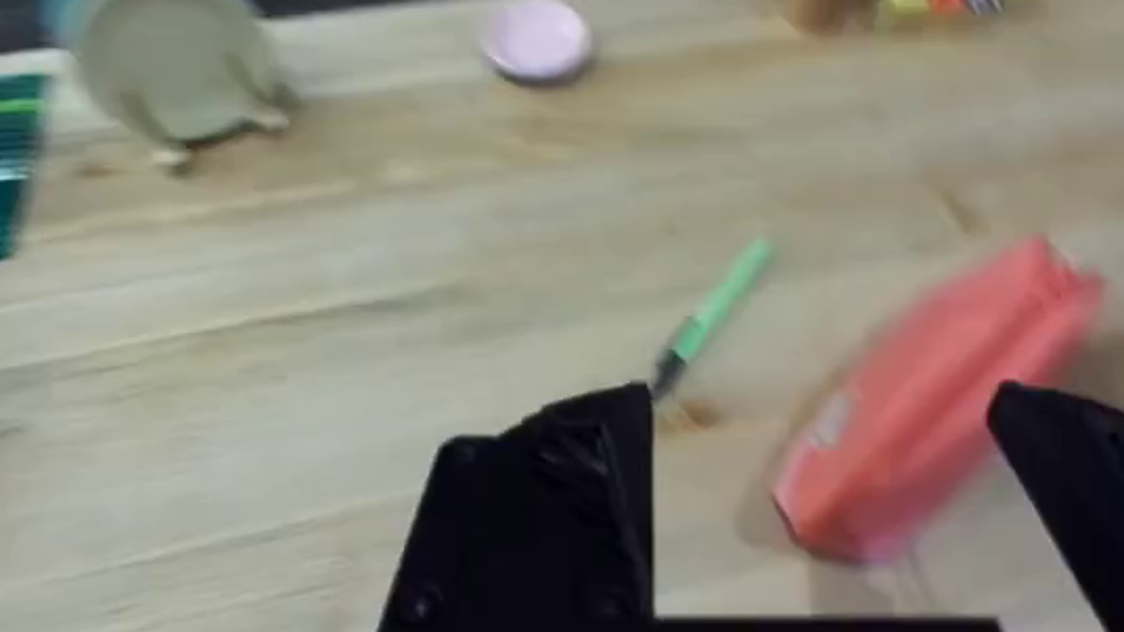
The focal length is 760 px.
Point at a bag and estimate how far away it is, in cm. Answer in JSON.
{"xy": [930, 392], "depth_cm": 40.2}
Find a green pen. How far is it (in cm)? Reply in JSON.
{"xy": [714, 312], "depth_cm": 49.8}
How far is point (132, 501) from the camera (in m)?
0.435
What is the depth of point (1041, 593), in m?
0.439
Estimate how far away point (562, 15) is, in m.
0.601
